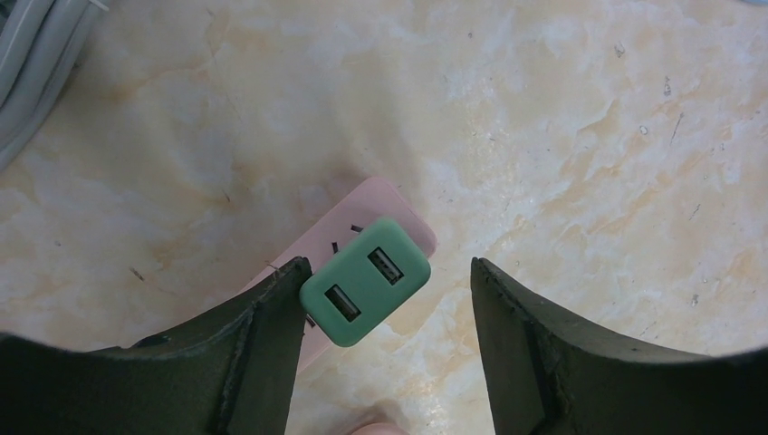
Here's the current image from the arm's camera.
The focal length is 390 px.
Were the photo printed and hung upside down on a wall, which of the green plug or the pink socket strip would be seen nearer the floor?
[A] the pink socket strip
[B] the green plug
A

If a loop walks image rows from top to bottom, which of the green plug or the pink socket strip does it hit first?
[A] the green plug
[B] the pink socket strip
B

